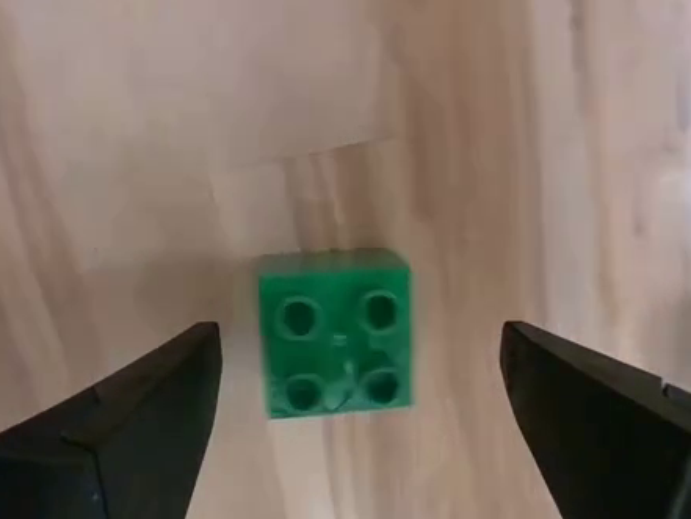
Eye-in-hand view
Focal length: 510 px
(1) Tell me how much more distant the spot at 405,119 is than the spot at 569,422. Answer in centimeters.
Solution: 3.7 cm
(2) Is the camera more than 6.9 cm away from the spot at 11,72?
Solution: Yes
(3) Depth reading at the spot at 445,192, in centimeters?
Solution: 12.6 cm
